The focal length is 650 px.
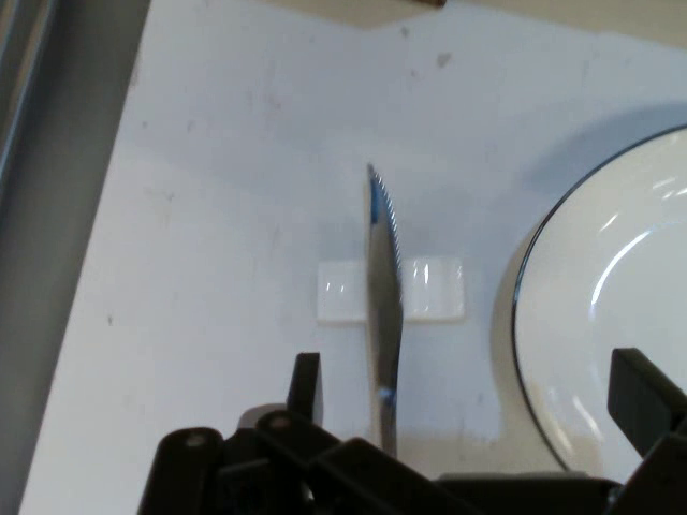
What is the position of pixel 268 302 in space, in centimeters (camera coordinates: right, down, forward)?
(-4.0, 2.4, 34.1)

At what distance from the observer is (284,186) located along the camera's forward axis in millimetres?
352

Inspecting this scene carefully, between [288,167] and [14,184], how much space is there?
17.6cm

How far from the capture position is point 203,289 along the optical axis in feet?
1.154

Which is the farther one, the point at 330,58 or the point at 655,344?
the point at 330,58

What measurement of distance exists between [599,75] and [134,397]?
0.950ft

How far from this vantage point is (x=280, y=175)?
1.161 ft

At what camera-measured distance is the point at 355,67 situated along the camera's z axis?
1.164ft

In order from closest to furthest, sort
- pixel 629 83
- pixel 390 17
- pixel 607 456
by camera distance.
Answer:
pixel 607 456 < pixel 629 83 < pixel 390 17

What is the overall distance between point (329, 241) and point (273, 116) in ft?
0.264

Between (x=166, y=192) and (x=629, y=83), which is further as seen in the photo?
(x=166, y=192)

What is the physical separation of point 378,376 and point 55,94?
265 millimetres

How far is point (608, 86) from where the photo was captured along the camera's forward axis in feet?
1.046

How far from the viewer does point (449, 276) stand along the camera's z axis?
0.301 metres

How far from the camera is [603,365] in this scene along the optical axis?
0.287m

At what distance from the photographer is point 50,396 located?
36.1 centimetres

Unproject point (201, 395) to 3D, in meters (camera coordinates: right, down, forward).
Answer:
(-0.074, 0.072, 0.340)

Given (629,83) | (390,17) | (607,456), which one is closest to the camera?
(607,456)

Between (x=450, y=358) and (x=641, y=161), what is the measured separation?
4.81 inches

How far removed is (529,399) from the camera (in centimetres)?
27.2

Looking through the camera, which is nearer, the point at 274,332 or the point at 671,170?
the point at 671,170

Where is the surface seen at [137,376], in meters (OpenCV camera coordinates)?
(-0.111, 0.064, 0.351)

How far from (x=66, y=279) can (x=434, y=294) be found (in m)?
0.215
